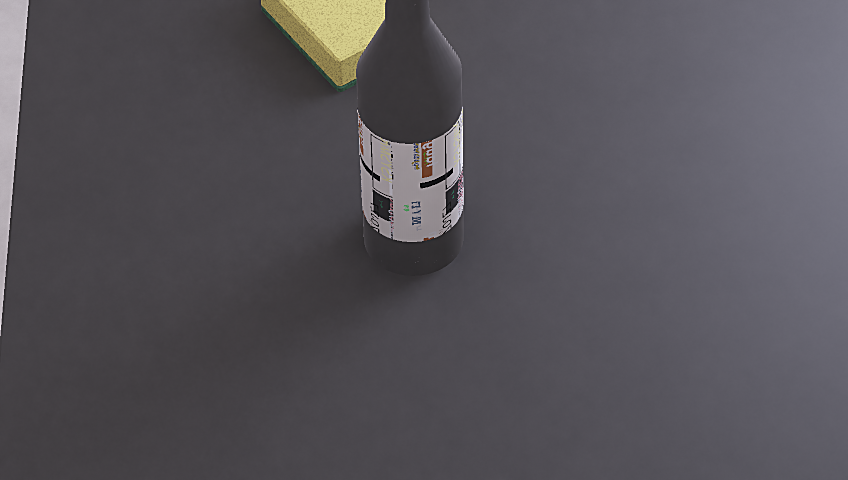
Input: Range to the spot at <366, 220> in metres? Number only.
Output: 2.42
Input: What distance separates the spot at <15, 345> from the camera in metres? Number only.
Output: 2.40
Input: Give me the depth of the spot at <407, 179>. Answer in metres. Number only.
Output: 2.35
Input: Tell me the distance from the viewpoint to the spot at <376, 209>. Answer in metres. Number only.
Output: 2.39
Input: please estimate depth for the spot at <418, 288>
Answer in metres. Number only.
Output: 2.42
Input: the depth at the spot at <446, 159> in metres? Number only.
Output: 2.35
